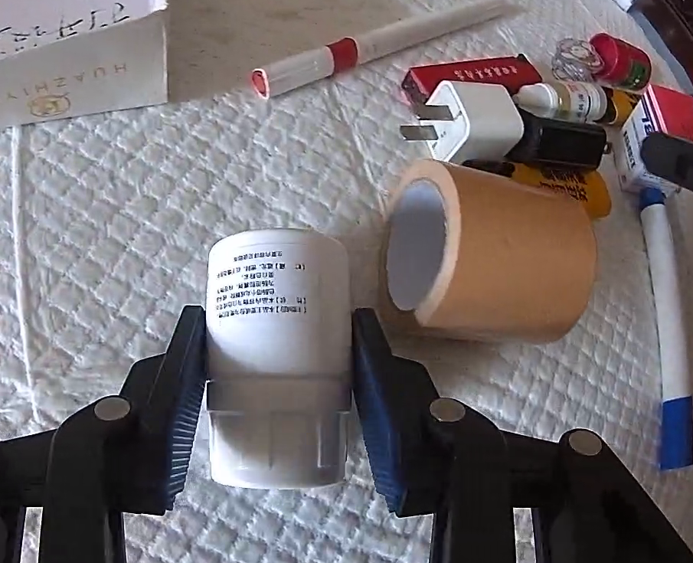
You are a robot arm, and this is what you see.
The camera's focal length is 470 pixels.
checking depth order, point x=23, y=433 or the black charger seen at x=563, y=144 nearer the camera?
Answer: point x=23, y=433
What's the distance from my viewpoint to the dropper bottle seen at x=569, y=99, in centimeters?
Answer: 19.4
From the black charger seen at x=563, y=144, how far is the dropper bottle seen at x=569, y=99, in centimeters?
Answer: 4.3
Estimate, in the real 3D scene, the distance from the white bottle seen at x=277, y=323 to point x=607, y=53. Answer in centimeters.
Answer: 25.4
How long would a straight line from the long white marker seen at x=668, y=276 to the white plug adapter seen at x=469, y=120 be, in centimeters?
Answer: 13.2
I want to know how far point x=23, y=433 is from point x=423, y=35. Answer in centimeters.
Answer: 21.7
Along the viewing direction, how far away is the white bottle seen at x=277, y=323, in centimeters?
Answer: 9.9
